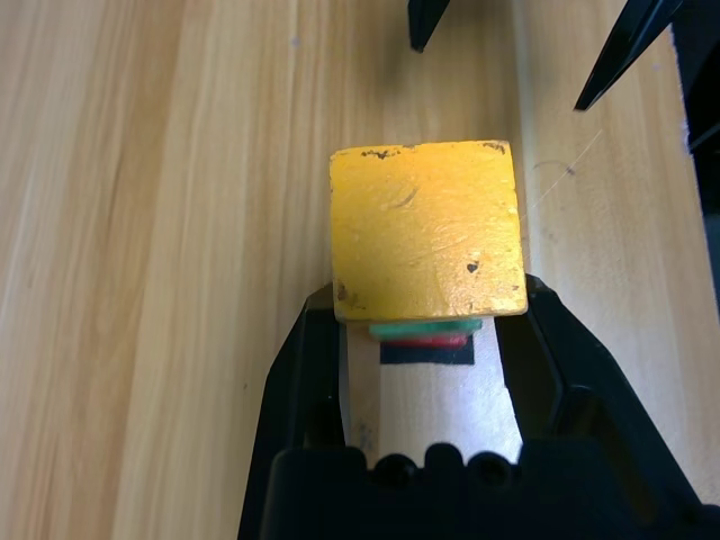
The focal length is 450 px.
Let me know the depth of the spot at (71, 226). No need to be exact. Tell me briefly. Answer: Roughly 277 millimetres.
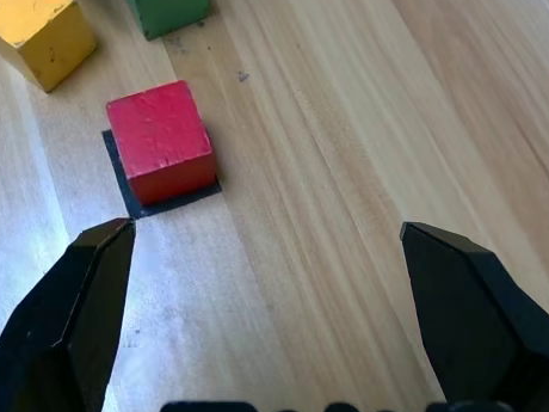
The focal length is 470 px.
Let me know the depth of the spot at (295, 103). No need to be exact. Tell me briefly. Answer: Roughly 267 millimetres.
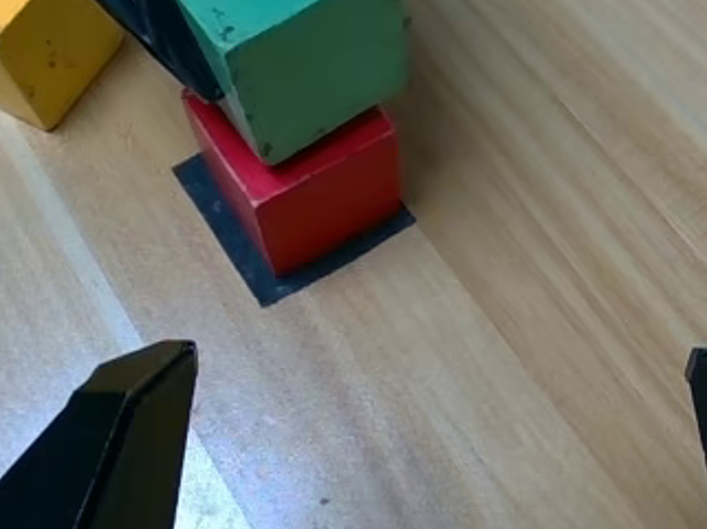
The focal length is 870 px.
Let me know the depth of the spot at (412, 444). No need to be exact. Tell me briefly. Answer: Roughly 217 millimetres.
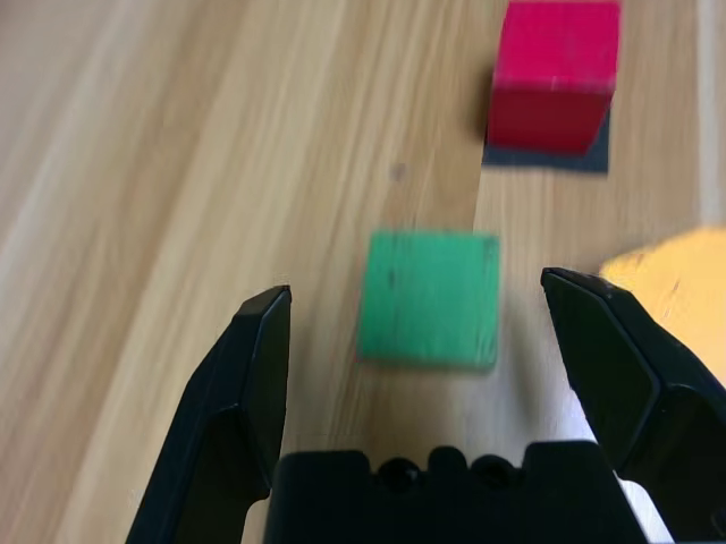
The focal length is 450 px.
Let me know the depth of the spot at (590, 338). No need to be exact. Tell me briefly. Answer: Roughly 97 millimetres.
